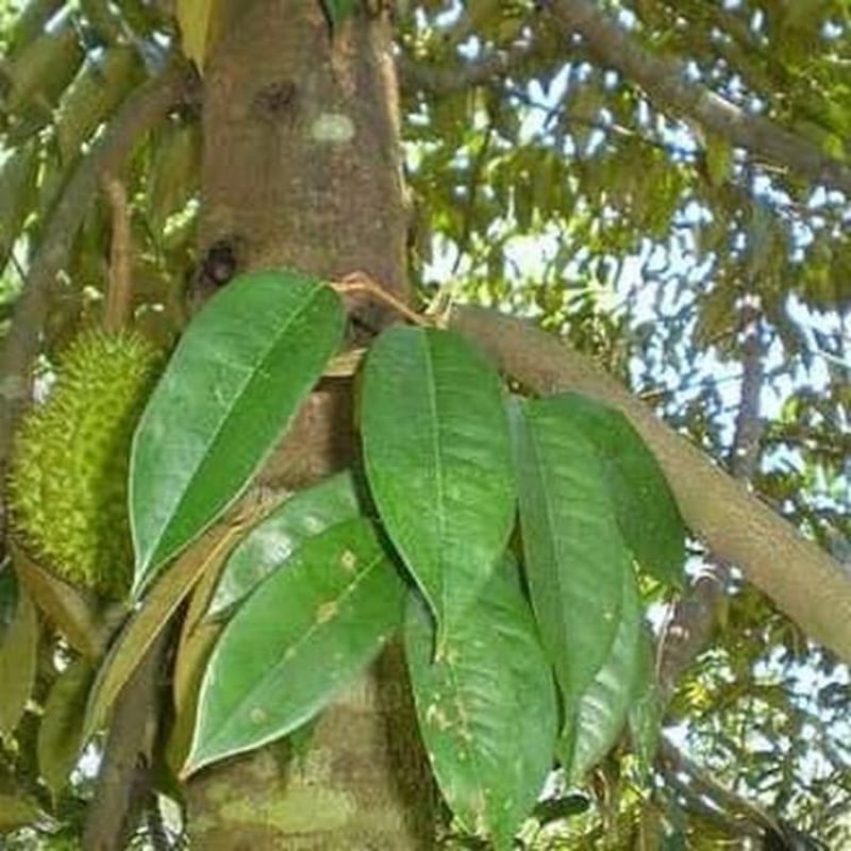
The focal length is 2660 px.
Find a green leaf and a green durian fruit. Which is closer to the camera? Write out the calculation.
Green leaf: at (226, 405), depth ≈ 130.8 cm
Green durian fruit: at (83, 461), depth ≈ 185.0 cm
Comparison: 130.8 < 185.0
Closer to the camera: green leaf
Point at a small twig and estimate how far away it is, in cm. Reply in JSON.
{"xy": [118, 259], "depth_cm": 185.1}
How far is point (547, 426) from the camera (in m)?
1.385
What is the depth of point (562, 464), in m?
1.374
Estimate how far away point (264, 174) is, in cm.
176.3
